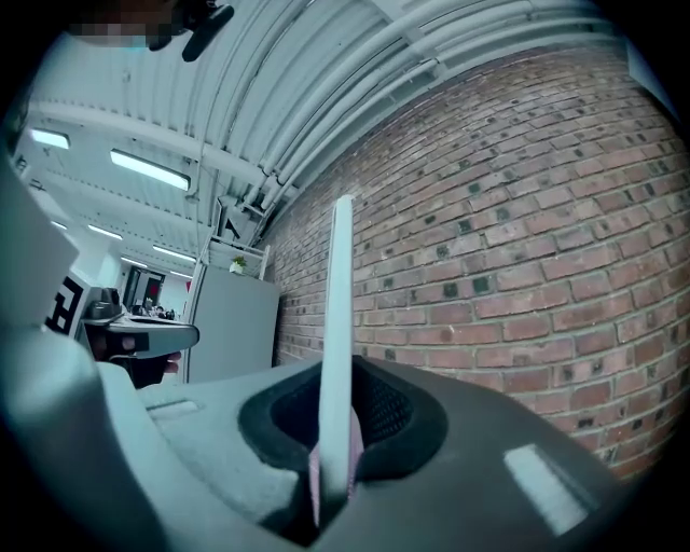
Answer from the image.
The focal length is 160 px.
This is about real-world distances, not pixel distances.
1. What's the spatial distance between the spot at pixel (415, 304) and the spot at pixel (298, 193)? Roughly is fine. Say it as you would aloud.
One hundred seventy-five centimetres.
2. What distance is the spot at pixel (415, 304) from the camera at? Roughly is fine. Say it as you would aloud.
Forty-seven centimetres.
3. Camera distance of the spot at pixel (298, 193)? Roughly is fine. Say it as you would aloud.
One hundred sixty-nine centimetres.
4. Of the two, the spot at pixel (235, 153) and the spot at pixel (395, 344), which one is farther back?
The spot at pixel (235, 153).
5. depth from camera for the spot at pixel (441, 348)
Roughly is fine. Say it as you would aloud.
Thirty-eight centimetres.
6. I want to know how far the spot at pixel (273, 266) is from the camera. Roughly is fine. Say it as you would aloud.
One hundred fifty-eight centimetres.
